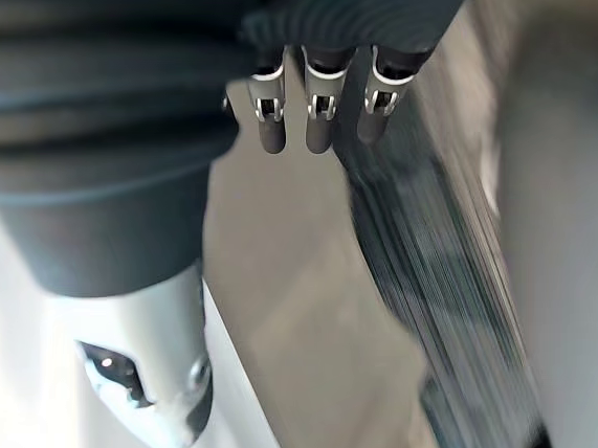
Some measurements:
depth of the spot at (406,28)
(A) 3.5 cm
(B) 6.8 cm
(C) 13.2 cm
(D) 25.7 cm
(B) 6.8 cm
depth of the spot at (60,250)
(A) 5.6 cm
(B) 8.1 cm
(A) 5.6 cm
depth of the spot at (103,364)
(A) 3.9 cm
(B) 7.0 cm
(B) 7.0 cm
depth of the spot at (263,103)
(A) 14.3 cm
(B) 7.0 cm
(A) 14.3 cm
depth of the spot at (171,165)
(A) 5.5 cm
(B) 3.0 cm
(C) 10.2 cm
(A) 5.5 cm
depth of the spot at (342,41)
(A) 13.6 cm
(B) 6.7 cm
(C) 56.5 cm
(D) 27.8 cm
(B) 6.7 cm
